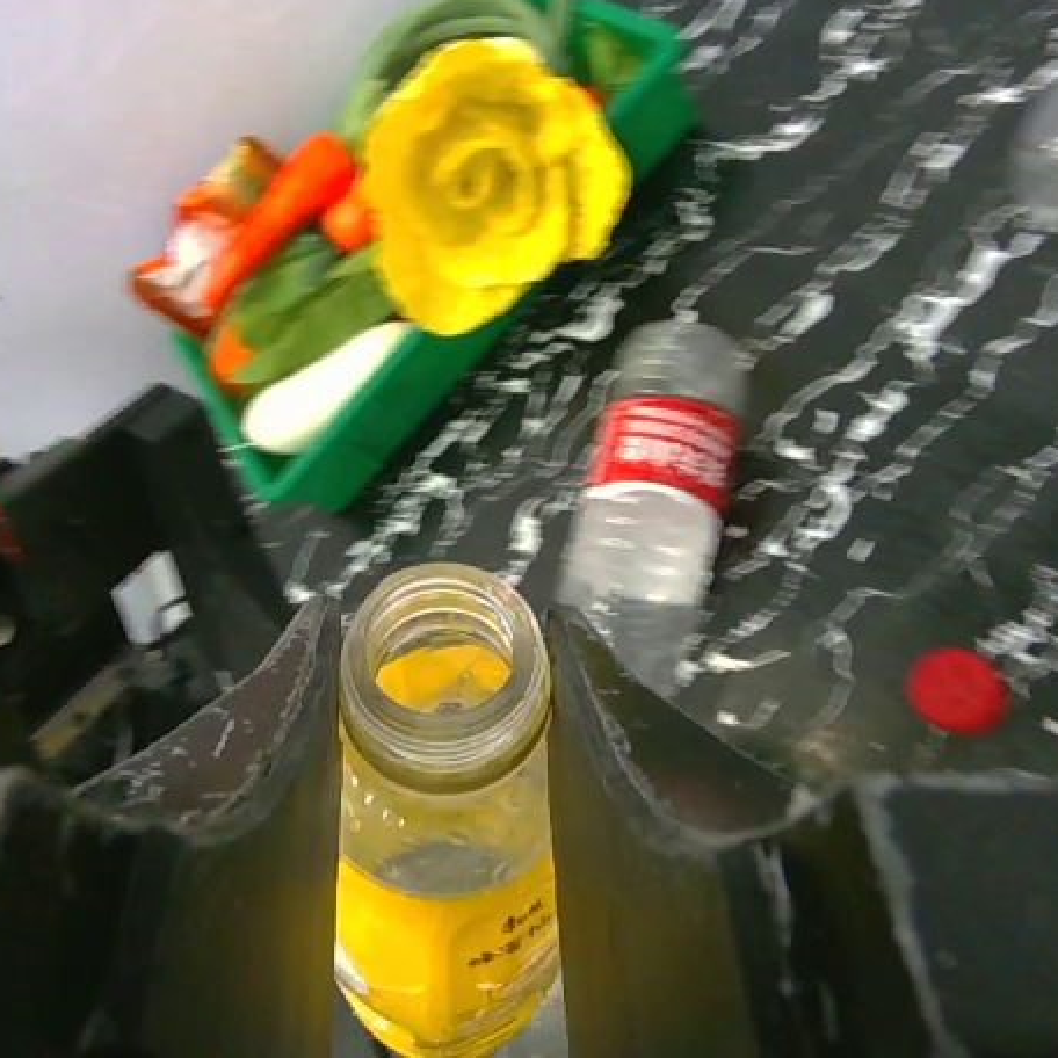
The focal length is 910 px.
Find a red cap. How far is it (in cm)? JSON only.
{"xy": [954, 687], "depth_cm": 35.0}
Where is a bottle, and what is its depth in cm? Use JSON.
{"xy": [646, 534], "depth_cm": 41.2}
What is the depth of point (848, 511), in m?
0.413
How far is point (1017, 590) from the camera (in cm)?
36.1
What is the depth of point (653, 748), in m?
0.087
